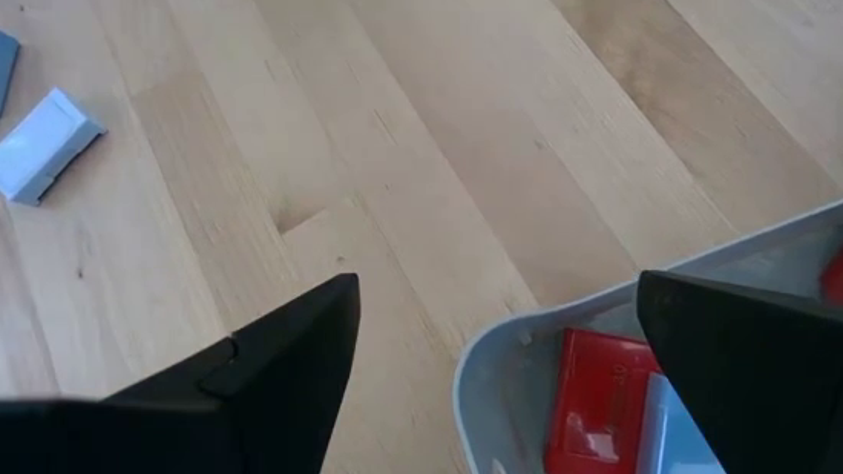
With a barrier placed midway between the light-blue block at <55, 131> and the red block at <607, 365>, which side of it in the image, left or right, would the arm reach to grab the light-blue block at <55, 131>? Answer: Left.
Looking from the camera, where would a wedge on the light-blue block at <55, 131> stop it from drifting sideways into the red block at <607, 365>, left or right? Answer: Right.
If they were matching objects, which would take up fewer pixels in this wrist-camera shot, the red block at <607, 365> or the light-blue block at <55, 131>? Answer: The light-blue block.
